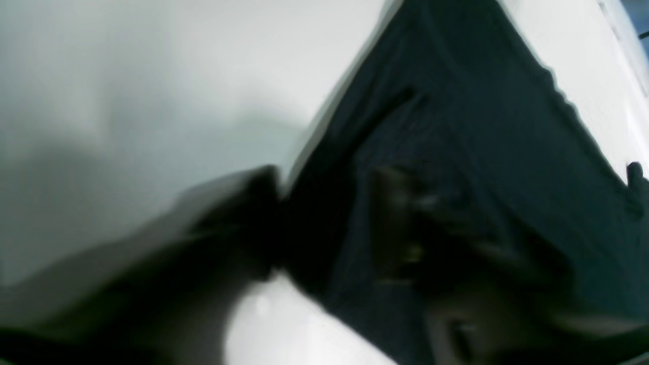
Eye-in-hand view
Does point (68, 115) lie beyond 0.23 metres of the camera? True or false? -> false
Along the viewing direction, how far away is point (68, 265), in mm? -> Depth: 85 millimetres.
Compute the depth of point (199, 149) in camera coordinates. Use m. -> Depth: 0.109 metres.
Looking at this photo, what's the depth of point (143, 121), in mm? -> It's roughly 102 millimetres from the lens.
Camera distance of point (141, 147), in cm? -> Approximately 10.0 centimetres.
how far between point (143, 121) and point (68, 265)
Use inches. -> Straight line: 2.1 inches.
